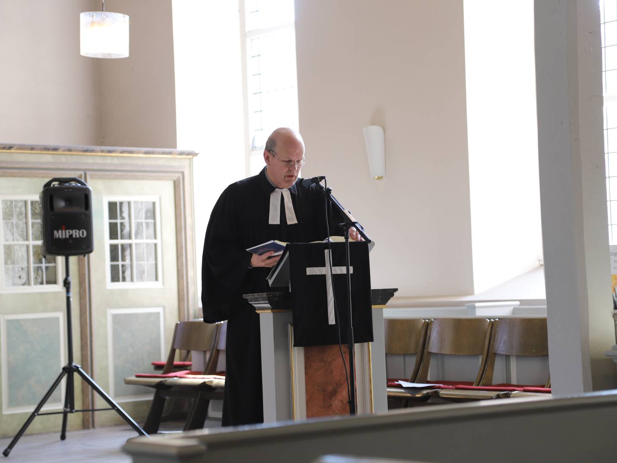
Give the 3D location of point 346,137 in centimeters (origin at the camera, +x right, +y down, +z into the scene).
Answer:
(32, -78, 1389)

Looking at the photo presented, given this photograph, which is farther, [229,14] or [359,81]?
[229,14]

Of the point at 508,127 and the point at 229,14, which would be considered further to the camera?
the point at 229,14

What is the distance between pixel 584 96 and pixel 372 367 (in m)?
1.36

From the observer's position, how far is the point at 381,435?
292 cm

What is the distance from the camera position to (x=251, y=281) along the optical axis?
7.47 metres

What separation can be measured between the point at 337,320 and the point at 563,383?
3.17 feet

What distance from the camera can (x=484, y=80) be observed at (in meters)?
12.7

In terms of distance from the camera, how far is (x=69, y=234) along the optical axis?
12.5m

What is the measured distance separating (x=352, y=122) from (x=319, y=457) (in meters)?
11.3

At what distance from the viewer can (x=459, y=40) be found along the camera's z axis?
12453 mm

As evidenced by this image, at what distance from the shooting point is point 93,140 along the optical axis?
17321 mm

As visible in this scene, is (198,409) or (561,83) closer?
(561,83)

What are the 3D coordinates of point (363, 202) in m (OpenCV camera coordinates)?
(0.45, -0.24, 13.67)

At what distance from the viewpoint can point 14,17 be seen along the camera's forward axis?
53.2 ft

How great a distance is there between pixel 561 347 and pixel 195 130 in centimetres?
1007

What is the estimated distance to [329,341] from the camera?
6.37 m

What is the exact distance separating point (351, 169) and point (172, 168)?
2.14 meters

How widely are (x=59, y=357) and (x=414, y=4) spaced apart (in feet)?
13.6

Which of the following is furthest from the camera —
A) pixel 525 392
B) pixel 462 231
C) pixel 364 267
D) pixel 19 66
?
pixel 19 66

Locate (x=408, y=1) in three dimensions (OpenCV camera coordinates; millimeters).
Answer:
(781, -1790, 13036)

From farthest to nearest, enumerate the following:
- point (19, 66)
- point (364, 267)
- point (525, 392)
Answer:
point (19, 66), point (525, 392), point (364, 267)

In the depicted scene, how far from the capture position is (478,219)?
12.5 m
